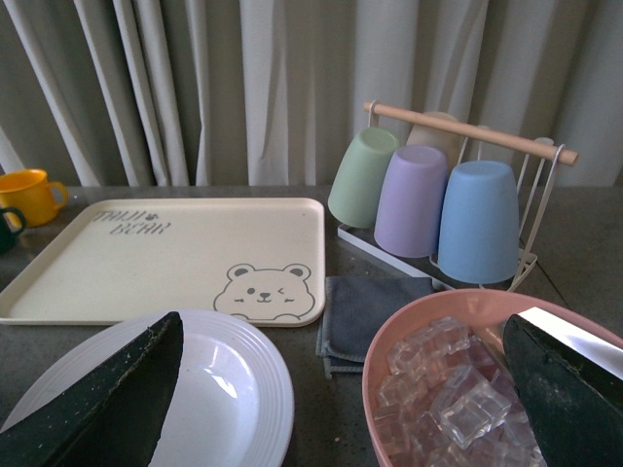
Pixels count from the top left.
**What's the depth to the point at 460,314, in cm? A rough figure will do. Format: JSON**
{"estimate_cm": 31}

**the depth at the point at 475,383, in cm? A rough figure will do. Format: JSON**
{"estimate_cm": 28}

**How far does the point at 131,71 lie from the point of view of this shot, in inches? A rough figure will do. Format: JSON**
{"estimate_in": 23}

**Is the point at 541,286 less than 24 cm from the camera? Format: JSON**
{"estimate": false}

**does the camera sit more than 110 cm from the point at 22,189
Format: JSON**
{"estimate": false}

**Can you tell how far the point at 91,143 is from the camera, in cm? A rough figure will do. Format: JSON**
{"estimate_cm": 68}

